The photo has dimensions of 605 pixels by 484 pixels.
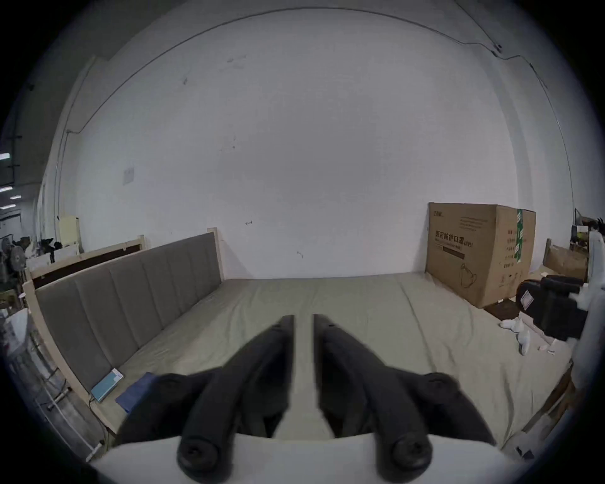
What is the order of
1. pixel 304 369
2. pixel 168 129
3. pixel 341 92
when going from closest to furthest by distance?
pixel 304 369
pixel 341 92
pixel 168 129

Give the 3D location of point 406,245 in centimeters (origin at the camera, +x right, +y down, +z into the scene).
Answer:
(71.7, 2.2, 110.1)

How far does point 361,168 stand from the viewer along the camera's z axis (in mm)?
1036

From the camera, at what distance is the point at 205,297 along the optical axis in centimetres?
93.1

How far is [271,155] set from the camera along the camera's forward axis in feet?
3.487

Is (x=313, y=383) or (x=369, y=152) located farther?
(x=369, y=152)

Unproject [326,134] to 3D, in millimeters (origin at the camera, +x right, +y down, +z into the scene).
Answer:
(155, -697, 1007)

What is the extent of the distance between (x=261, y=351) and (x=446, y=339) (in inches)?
28.02

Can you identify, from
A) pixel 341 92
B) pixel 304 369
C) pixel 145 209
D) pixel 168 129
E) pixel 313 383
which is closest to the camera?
pixel 313 383

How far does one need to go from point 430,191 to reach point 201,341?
5.067 feet

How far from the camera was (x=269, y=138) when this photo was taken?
1039mm

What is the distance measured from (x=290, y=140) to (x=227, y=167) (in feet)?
1.534

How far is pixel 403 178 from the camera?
1020 millimetres

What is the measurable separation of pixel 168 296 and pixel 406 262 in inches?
56.30

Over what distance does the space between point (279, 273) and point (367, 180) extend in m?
0.852

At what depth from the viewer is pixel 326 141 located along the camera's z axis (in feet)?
3.341

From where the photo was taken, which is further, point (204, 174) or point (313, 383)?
point (204, 174)

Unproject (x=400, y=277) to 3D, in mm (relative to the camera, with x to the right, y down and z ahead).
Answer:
(635, 228, 1043)

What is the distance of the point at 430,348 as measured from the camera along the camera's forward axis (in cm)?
42.7

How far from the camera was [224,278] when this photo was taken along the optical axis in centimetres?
123.9

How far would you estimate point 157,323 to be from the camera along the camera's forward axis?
55.4cm

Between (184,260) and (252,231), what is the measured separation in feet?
1.613
